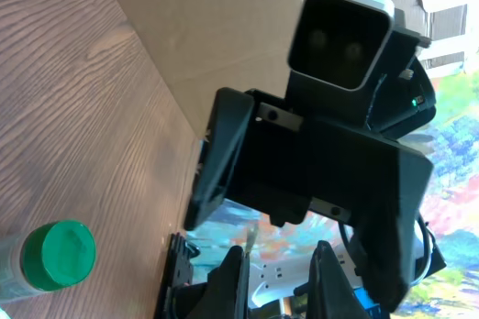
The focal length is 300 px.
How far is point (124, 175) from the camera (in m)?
0.549
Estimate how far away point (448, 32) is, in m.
0.926
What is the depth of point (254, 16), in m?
0.761
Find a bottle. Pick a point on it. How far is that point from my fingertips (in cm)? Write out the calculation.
Where the fingertips would meet: pixel (261, 260), depth ≈ 9.5 cm
Bottle: pixel (34, 263), depth ≈ 26.9 cm
Forward = object depth - fingertip depth = 26.9 - 9.5 = 17.4 cm
Right of the fingertips ≈ -20.8 cm
Down from the fingertips ≈ 6.6 cm
Total distance = √(forward² + right² + down²) = √(17.4² + (-20.8)² + 6.6²) = 27.9 cm
